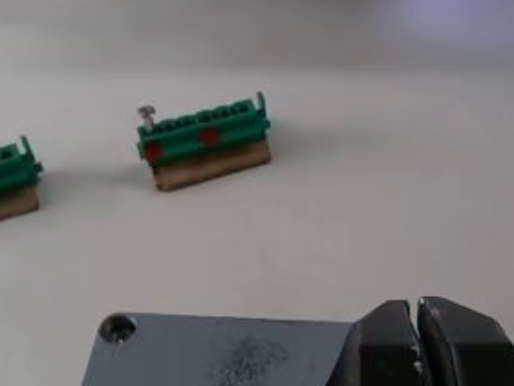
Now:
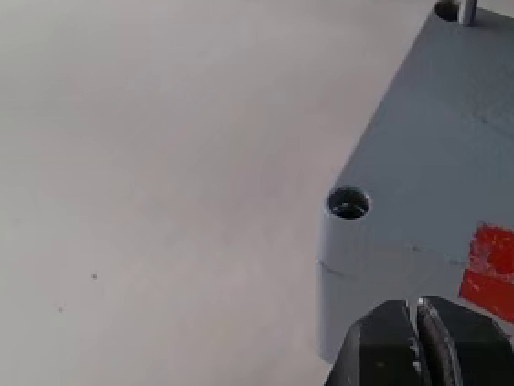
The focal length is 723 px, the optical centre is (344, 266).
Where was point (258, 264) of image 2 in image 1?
out of view
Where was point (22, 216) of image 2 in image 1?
out of view
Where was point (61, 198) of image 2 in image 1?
out of view
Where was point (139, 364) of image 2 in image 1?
out of view
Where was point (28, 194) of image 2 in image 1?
out of view
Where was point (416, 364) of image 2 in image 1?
on the gripper
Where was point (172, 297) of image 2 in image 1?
out of view
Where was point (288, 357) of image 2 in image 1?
out of view
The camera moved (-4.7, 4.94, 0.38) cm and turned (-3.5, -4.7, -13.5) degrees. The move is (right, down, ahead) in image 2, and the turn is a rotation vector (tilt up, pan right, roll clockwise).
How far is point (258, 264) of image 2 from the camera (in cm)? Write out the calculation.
Match in image 1: out of view, so can't triangulate
Depth: about 19.1 cm
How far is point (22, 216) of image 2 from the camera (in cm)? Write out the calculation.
Match in image 1: out of view, so can't triangulate
Depth: about 19.4 cm
